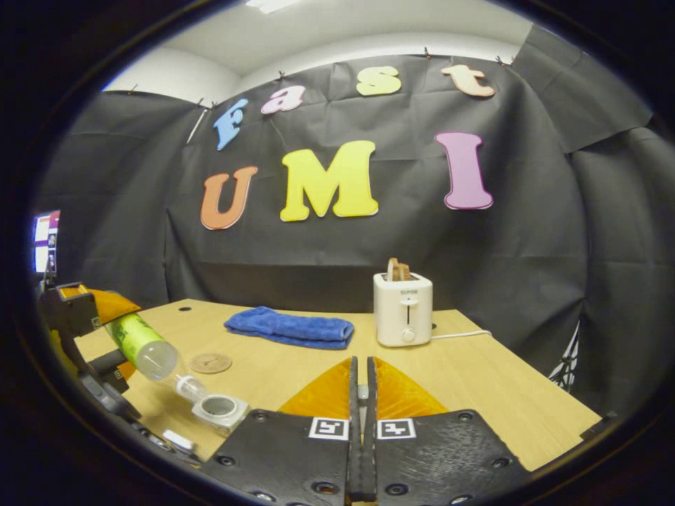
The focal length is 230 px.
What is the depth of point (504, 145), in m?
0.582
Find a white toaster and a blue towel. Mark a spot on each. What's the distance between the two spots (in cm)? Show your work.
White toaster: pixel (403, 297), depth ≈ 46.1 cm
Blue towel: pixel (303, 331), depth ≈ 50.2 cm
Difference across the image ≈ 25.2 cm
Depth difference = 50.2 − 46.1 = 4.1 cm
Straight-line distance = √(difference across the image² + depth difference²) = √(25.2² + 4.1²) = 25.5 cm
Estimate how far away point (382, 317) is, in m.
0.485
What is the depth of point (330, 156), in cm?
75.6
